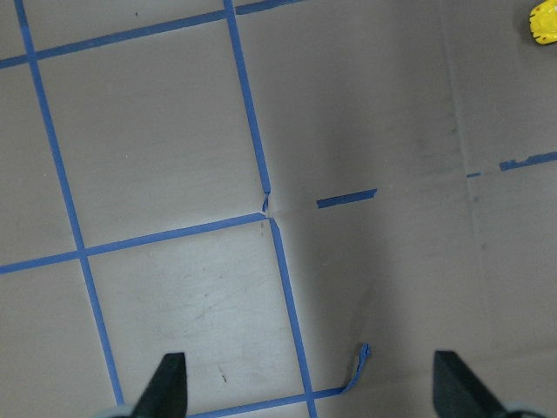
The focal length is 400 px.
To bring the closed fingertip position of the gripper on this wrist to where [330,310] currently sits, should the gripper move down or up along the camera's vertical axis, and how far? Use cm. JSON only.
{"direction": "down", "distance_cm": 6.9}

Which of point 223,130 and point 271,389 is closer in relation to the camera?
point 223,130

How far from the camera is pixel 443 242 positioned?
19.49 inches

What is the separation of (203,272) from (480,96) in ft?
1.302

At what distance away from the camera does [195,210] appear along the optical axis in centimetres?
49.4

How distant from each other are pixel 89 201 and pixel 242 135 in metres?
0.206

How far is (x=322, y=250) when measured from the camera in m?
0.497

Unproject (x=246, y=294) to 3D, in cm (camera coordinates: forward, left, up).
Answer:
(50.4, 4.4, -10.8)

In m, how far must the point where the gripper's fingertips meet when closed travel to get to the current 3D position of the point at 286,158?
0.347

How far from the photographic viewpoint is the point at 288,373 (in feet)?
1.687

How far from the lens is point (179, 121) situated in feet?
1.584

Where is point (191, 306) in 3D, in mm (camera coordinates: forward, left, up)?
(506, 114, -123)

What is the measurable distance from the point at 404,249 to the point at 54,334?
455mm

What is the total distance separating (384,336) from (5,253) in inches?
19.15

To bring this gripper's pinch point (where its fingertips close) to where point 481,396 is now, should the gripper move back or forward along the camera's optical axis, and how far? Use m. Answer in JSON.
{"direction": "back", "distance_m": 0.048}

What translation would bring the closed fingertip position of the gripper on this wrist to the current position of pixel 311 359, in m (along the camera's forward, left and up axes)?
(0.352, -0.025, -0.133)

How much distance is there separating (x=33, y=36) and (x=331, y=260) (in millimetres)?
447

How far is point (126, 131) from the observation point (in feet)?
1.591

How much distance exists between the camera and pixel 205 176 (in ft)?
1.606

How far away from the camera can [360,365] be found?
0.511 meters

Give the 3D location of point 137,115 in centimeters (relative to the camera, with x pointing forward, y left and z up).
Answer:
(48.3, 17.4, 11.2)

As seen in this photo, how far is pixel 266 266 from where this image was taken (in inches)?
19.69

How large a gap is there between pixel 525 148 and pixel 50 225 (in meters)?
0.588

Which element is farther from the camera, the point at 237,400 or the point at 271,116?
the point at 237,400
